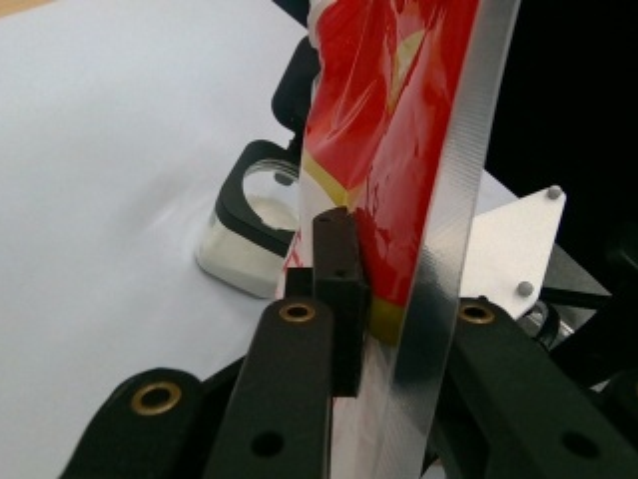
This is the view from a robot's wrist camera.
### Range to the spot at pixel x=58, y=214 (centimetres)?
29.4 centimetres

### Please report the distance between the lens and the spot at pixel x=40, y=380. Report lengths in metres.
0.245 metres

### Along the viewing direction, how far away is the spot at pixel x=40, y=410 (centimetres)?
23.8 centimetres

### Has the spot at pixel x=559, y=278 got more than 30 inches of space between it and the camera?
yes

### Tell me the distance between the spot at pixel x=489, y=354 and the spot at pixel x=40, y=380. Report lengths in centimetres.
26.5 centimetres

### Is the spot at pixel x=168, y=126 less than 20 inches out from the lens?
yes

